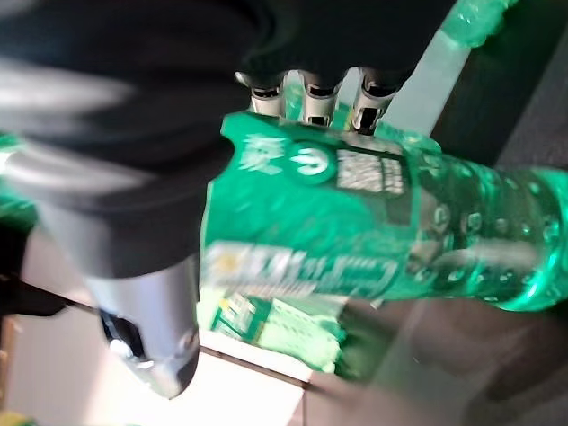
Input: Give the depth of pixel (400,325) relative to the camera. (in centimetres)
Output: Roughly 25.5 centimeters
Input: Which is the closer of the two, pixel (155,173) or pixel (342,369)?
Output: Pixel (155,173)
Input: Compute the depth of pixel (390,279) in camera coordinates. (in centimetres)
Output: Roughly 10.5 centimeters
Input: What's the range from the camera to pixel (465,318) (centimetres)?
Output: Roughly 19.3 centimeters
Input: Pixel (348,55) and pixel (422,159): which is further from the camera?
Output: Pixel (422,159)
